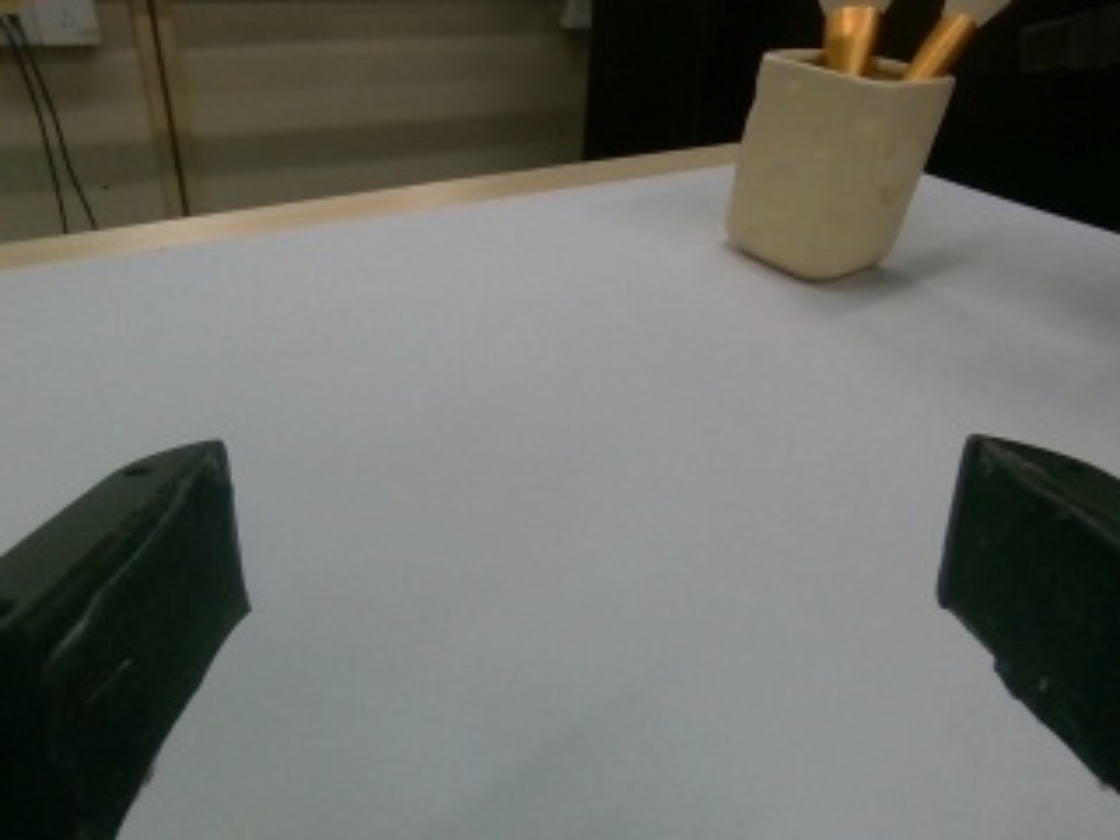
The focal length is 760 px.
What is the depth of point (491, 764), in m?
0.180
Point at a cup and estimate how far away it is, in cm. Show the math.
Location: (831, 159)
Edges: (801, 278), (856, 79)
Apparent size = sqrt((856 - 801)^2 + (278 - 79)^2) = 206 px
Actual size: about 10.4 cm
Depth = focal length * actual size / apparent size = 760 * 10.4 / 206 = 38.4 cm
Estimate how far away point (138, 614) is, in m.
0.068
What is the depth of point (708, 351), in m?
0.354
